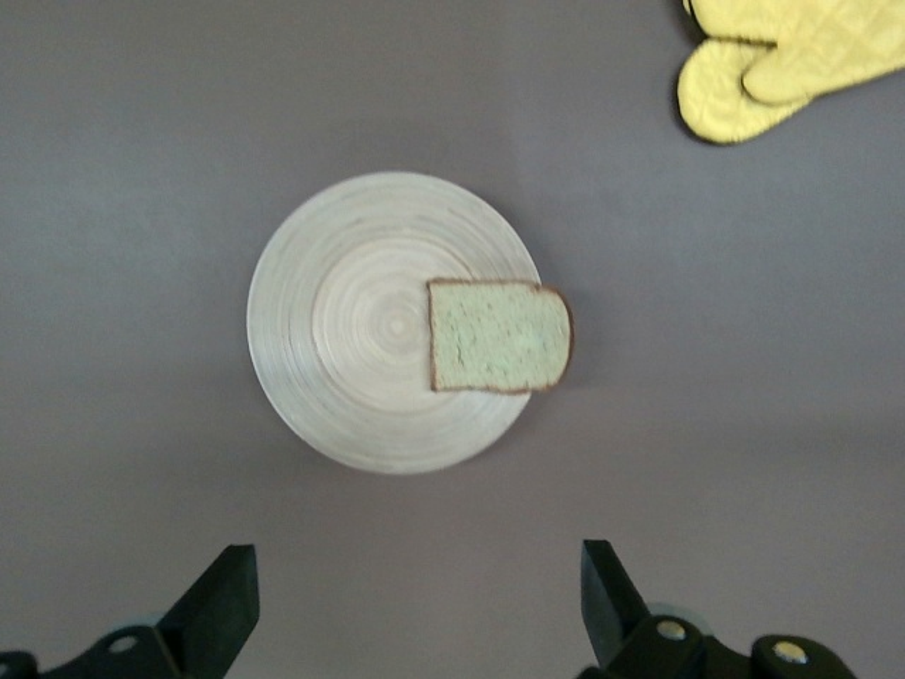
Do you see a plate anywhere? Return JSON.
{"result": true}
